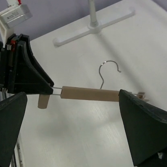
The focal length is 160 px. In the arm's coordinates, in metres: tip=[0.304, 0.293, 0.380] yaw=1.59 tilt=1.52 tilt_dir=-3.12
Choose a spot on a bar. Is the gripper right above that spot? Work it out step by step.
Bar: at (89, 93)
Going straight down, the gripper lands at: (97, 158)
Offset right in the picture ≈ 0.002 m
Offset up in the picture ≈ 0.102 m
Picture right, in the arm's axes = (cos(yaw), sin(yaw)) = (cos(1.59), sin(1.59)) = (-0.019, 1.000)
Picture up, in the arm's axes = (-sin(yaw), cos(yaw)) = (-1.000, -0.019)
Move = offset right * picture right + offset up * picture up = 0.002 * (-0.019, 1.000) + 0.102 * (-1.000, -0.019) = (-0.102, 0.000) m
Target = tip + move = (0.304, 0.293) + (-0.102, 0.000) = (0.202, 0.293) m
Distance to move = sqrt((-0.102)^2 + 0.000^2) = 0.102 m
Lined up (within 0.02 m)? 0.102 >= 0.02, so no
